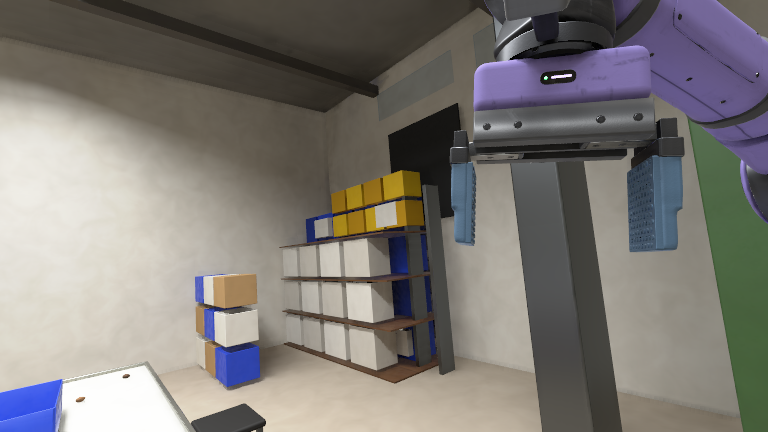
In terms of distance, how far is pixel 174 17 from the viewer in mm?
4440

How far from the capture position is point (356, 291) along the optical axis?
15.654 feet

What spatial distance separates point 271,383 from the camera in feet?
14.457

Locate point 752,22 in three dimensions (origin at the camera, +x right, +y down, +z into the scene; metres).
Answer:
(2.961, -1.555, 2.747)

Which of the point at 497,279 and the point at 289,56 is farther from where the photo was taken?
the point at 289,56

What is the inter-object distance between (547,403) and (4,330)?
6096 mm

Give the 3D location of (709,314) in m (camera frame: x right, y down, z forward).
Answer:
(2.782, 0.842, 2.921)

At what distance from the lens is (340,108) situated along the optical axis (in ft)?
23.860

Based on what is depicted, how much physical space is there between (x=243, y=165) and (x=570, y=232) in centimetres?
574.9

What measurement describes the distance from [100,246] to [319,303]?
3246 millimetres

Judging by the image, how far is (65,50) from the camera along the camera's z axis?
491.8 centimetres

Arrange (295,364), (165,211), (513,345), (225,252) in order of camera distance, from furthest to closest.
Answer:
(225,252) > (165,211) > (295,364) > (513,345)

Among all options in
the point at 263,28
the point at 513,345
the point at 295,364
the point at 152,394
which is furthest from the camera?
the point at 295,364

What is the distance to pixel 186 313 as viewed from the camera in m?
5.492

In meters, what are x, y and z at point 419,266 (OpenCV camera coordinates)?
(0.495, 0.705, 4.770)

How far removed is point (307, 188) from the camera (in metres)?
7.210

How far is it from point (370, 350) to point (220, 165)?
4.168m

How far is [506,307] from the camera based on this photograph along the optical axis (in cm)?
434.1

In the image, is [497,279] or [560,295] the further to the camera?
[497,279]

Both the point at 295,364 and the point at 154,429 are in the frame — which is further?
the point at 295,364

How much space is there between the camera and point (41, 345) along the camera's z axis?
14.449ft

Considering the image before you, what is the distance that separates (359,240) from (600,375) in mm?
3110

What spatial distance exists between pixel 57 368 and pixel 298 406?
3453 mm
